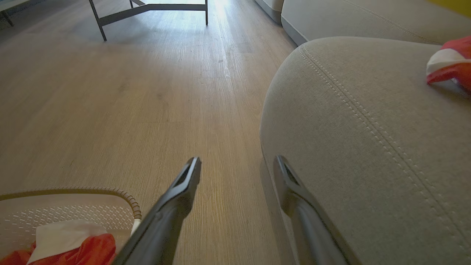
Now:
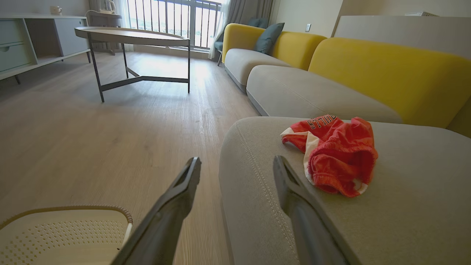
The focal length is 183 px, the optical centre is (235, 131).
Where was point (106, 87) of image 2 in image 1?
[106, 21]
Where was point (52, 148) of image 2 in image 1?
[48, 101]
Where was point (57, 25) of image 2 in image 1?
out of view
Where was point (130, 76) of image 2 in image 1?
[134, 5]
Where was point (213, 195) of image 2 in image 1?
[250, 160]
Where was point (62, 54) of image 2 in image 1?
out of view
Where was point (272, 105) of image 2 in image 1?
[325, 34]
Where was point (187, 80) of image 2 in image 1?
[205, 7]
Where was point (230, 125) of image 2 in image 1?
[263, 65]
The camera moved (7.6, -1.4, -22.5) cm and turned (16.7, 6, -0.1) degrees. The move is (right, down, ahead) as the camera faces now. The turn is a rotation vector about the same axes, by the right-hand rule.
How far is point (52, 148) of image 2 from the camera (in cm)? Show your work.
Match in image 1: (48, 101)
Lens distortion: too large to triangulate
Depth by eye ≈ 83.0 cm
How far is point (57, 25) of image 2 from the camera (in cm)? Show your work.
Match in image 1: out of view, so can't triangulate
Depth by eye ≈ 146.6 cm
